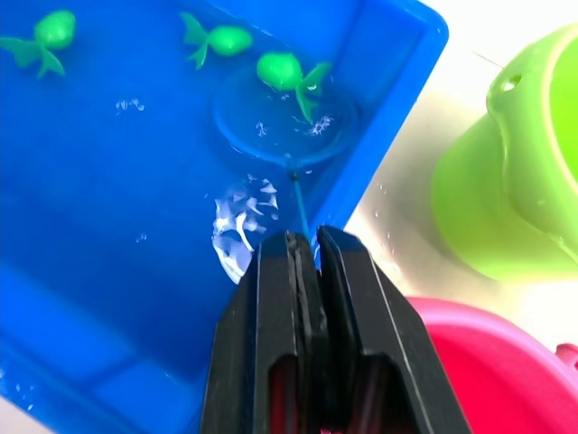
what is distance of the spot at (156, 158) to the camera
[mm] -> 180 mm
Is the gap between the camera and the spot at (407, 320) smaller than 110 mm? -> yes
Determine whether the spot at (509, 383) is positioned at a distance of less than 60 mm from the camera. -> no
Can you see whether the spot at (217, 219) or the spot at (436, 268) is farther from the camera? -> the spot at (436, 268)
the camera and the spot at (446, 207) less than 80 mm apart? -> no
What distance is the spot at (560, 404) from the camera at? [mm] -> 117 mm
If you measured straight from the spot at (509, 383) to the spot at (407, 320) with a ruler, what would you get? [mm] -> 98 mm
